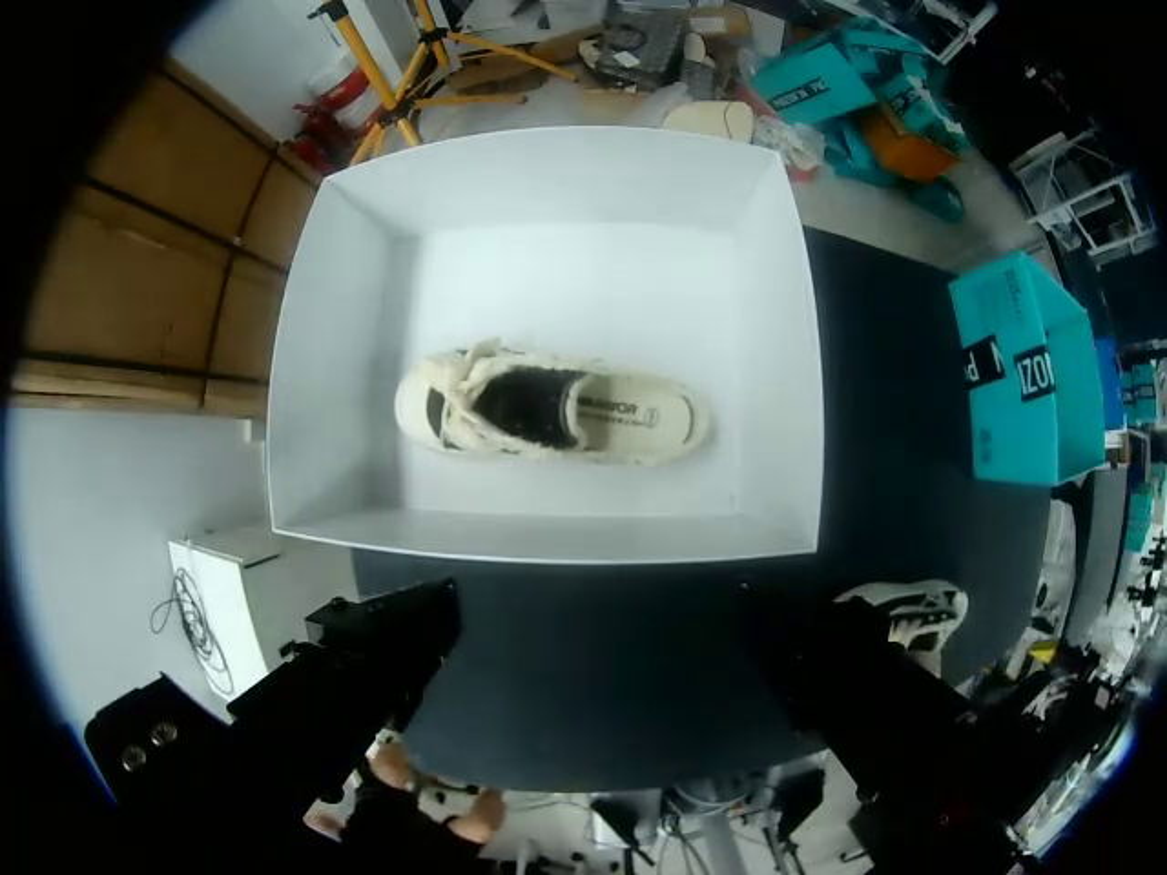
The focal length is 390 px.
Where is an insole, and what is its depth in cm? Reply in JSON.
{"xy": [629, 418], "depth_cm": 31.7}
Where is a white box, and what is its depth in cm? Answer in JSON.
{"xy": [629, 247], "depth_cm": 34.4}
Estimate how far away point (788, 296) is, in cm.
23.1
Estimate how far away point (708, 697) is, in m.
0.347
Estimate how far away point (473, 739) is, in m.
0.350
